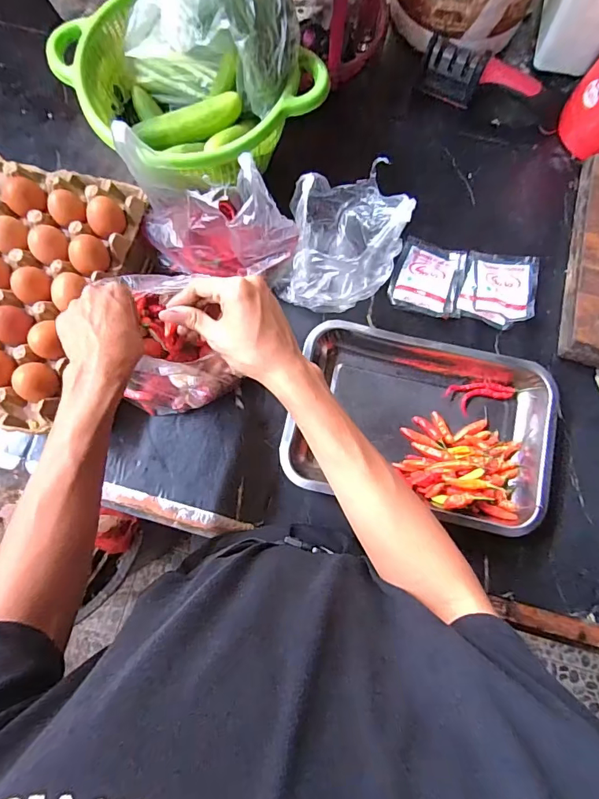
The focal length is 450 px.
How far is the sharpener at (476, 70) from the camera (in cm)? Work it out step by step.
Edges: (423, 61), (560, 113)
Real size ≈ 20.5 cm
Apparent size = √((560 − 423)² + (113 − 61)²) = 147 px
Distance from the camera = focal length × real size ÷ apparent size = 450 × 20.5 ÷ 147 = 62.8 cm
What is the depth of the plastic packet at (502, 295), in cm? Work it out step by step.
Edges: (459, 291), (536, 290)
Real size ≈ 10.0 cm
Apparent size = √((536 − 459)² + (291 − 290)²) = 77 px
Distance from the camera = focal length × real size ÷ apparent size = 450 × 10.0 ÷ 77 = 58.4 cm
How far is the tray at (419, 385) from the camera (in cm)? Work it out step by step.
Edges: (284, 421), (551, 483)
Real size ≈ 32.6 cm
Apparent size = √((551 − 284)² + (483 − 421)²) = 274 px
Distance from the camera = focal length × real size ÷ apparent size = 450 × 32.6 ÷ 274 = 53.5 cm
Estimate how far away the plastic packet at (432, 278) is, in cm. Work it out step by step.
Edges: (435, 246), (417, 312)
Real size ≈ 9.0 cm
Apparent size = √((435 − 417)² + (312 − 246)²) = 68 px
Distance from the camera = focal length × real size ÷ apparent size = 450 × 9.0 ÷ 68 = 59.6 cm
